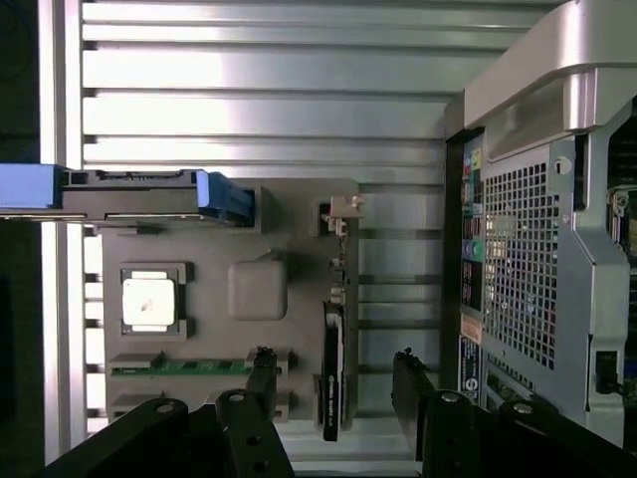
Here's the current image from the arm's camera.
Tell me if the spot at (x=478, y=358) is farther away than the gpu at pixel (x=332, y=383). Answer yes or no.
yes

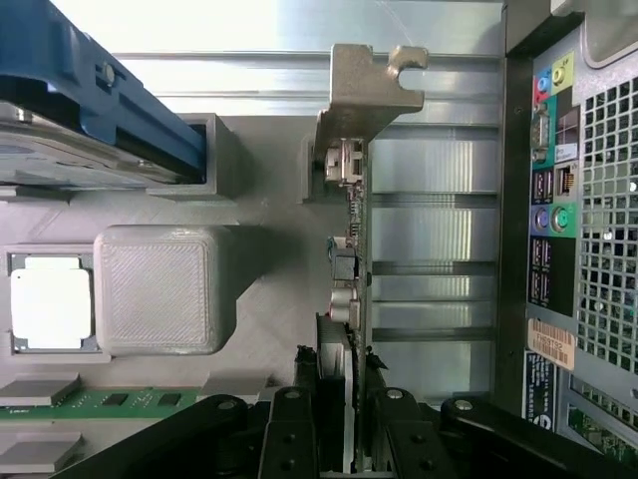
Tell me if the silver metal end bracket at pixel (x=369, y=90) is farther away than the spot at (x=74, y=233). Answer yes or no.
no

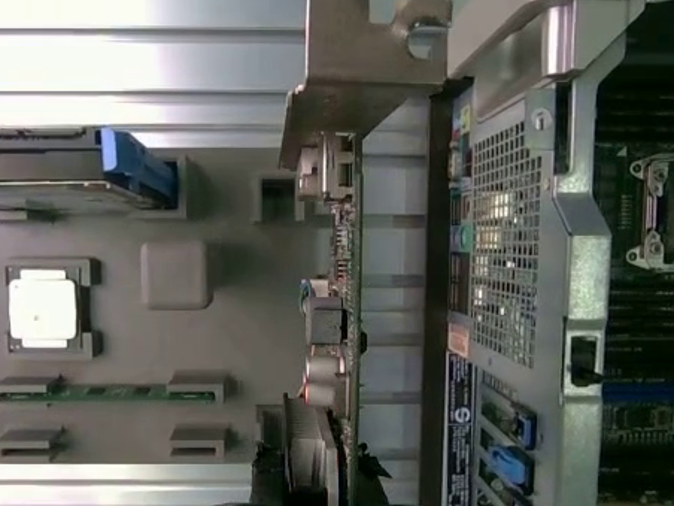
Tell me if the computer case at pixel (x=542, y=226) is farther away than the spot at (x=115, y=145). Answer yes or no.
yes

